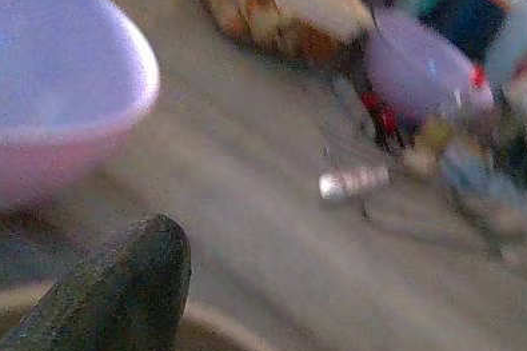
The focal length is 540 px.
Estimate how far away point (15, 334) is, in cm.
6.3
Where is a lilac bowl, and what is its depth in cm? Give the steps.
Pixel: (415, 67)
Opposite edges: (372, 31), (447, 99)
Size in pixels = sqrt((447 - 372)^2 + (99 - 31)^2) = 101 px
Real size: about 9.0 cm
Distance = focal length * real size / size in pixels = 540 * 9.0 / 101 = 48.1 cm
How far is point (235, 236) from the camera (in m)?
0.245
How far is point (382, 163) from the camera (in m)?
0.382
